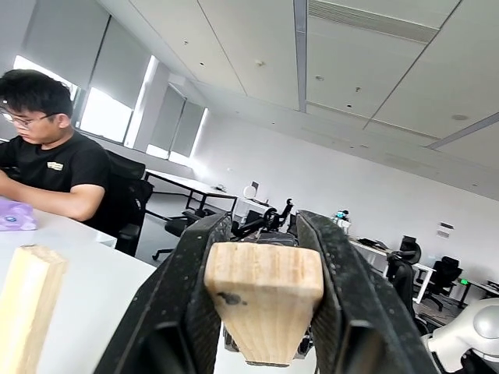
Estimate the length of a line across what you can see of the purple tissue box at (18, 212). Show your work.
True size ≈ 8.1 cm
Endpoints: (18, 202), (18, 230)
Apparent size = 230 − 202 = 28 px
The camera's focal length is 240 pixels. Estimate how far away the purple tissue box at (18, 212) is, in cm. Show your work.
Depth = focal length × true size ÷ apparent size = 240 × 8.1 ÷ 28 = 69.4 cm
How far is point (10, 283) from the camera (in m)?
0.184
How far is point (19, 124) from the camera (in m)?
0.844
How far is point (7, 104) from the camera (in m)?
0.796
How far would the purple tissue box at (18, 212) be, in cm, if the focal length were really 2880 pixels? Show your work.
Depth = focal length × true size ÷ apparent size = 2880 × 8.1 ÷ 28 = 833.1 cm
